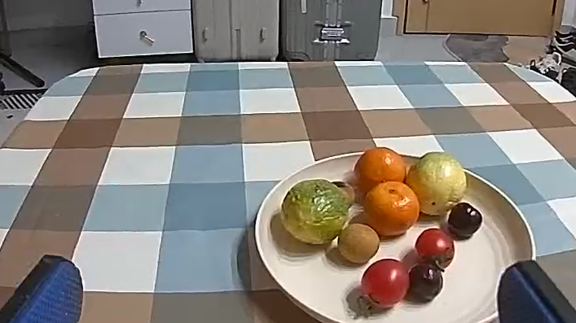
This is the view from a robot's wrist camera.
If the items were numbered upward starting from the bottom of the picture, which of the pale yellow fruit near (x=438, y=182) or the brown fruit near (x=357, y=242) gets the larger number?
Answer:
the pale yellow fruit
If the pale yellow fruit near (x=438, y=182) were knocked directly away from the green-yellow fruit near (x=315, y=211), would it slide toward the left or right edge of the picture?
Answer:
right
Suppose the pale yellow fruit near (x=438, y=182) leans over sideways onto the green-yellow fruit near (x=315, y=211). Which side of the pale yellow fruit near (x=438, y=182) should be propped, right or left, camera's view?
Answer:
left
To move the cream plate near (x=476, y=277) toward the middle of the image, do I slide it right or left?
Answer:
left
